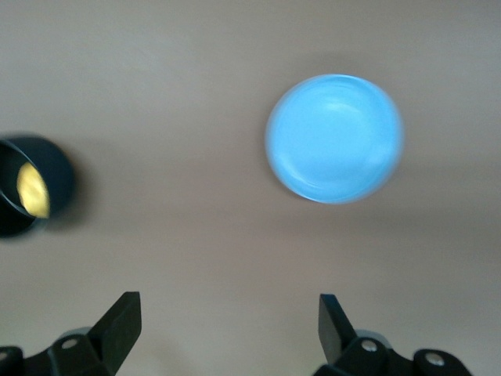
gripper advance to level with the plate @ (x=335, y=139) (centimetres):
33.7
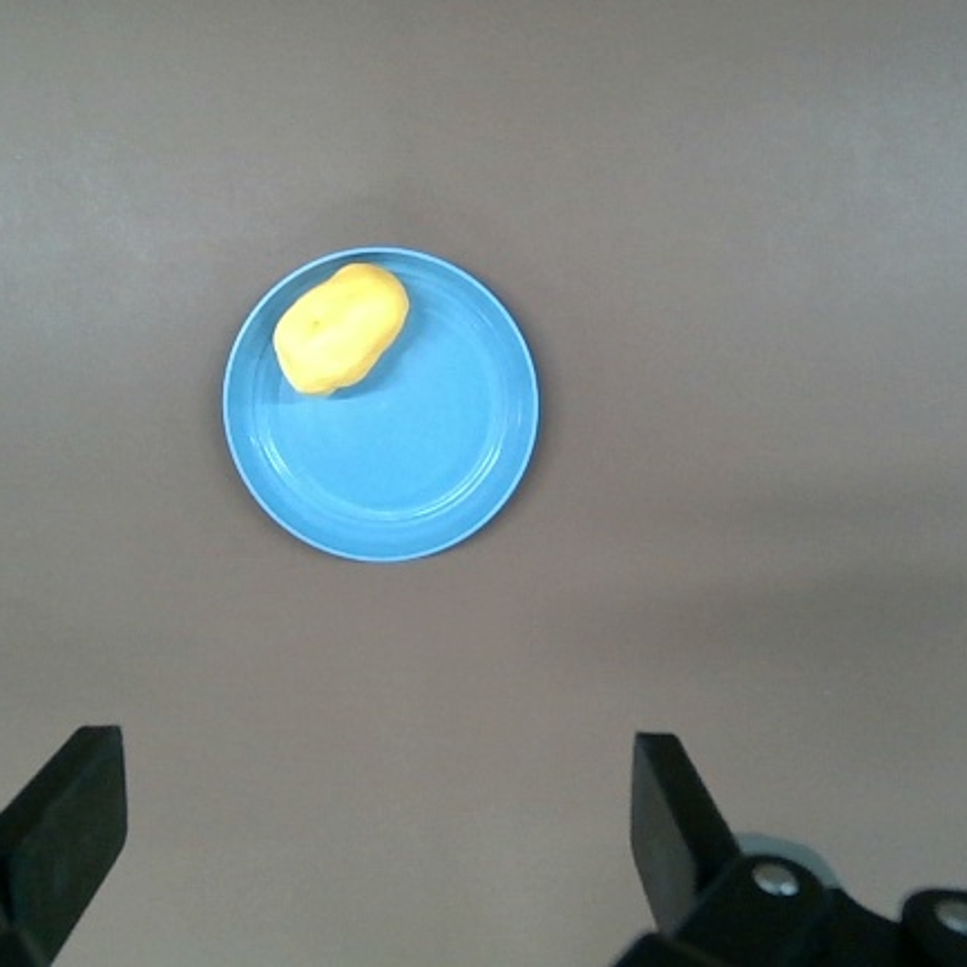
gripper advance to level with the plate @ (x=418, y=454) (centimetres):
40.3
